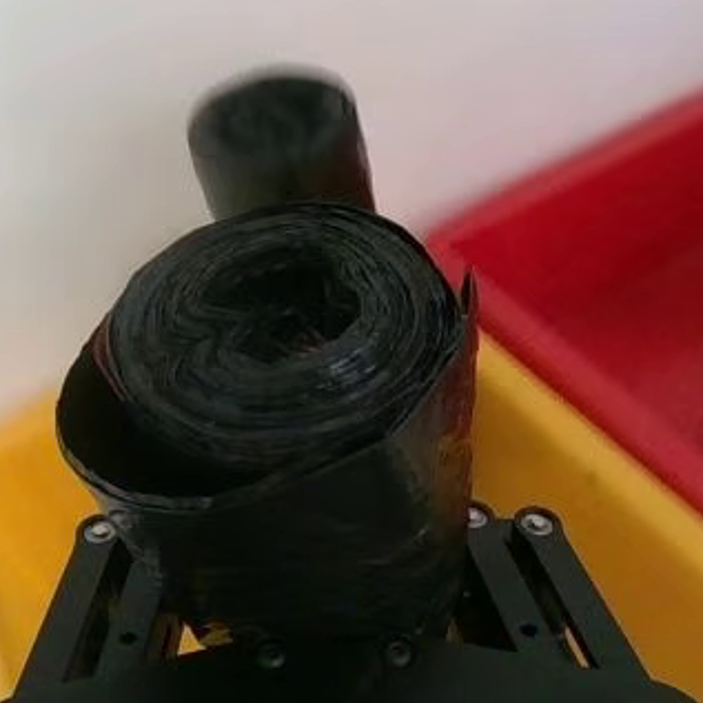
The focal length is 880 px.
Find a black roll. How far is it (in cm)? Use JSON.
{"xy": [265, 413], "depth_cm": 10.2}
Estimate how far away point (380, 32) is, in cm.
30.3
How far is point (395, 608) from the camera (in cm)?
12.1
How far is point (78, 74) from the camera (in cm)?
28.1
